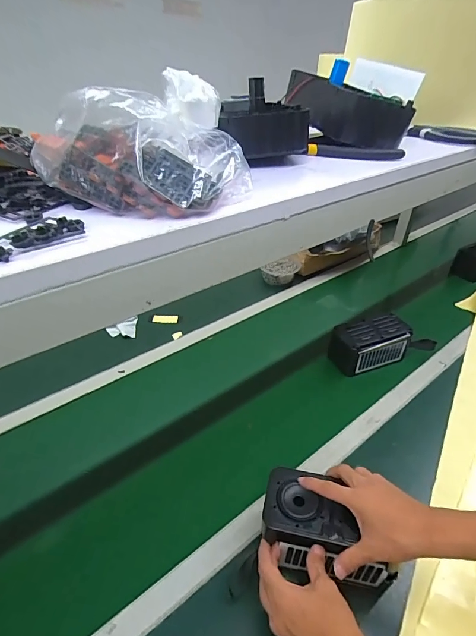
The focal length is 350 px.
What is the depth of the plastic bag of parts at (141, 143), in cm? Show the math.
Edges: (30, 159), (246, 159)
Physical span: about 17.4 cm
Span in pixels = 246 - 30 = 216 px
Depth = focal length * physical span / span in pixels = 350 * 17.4 / 216 = 28.2 cm
